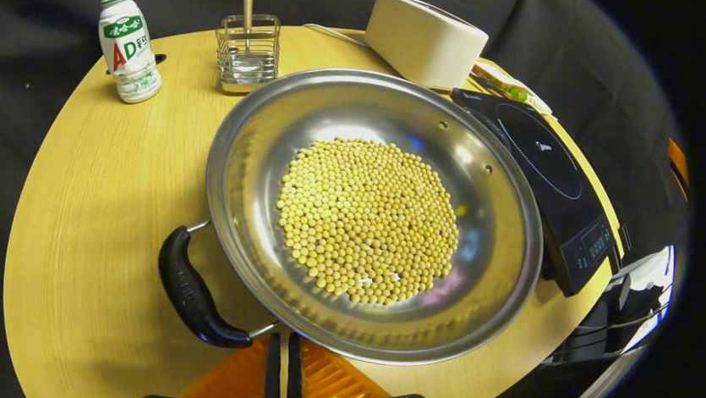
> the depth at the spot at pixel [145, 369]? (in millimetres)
approximately 118 millimetres
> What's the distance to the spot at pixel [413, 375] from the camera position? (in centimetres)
approximately 18.4 centimetres
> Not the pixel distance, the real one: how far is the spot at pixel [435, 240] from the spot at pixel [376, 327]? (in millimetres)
approximately 112 millimetres
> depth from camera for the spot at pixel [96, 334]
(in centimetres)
approximately 11.4 centimetres
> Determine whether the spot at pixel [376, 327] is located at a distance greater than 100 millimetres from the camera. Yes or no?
yes
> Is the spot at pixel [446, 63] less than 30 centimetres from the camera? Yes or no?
no
